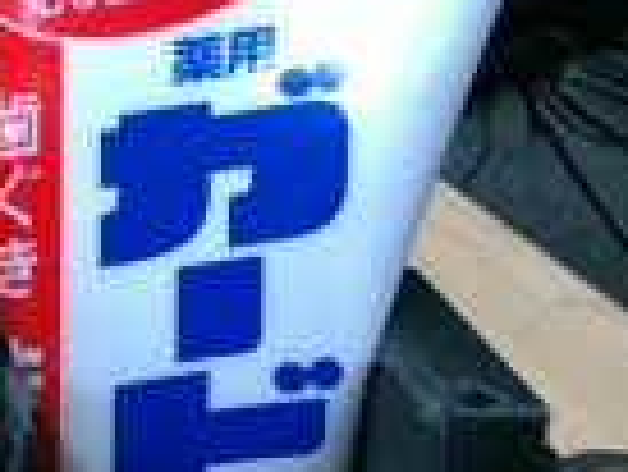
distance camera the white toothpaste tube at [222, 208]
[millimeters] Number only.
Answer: 75
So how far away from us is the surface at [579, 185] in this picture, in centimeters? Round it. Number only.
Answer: 169
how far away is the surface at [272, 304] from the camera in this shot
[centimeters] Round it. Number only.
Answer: 8
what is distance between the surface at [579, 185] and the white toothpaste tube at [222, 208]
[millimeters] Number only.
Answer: 1670
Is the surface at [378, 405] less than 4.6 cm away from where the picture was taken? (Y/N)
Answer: N
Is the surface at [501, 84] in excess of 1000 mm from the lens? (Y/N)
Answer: Y
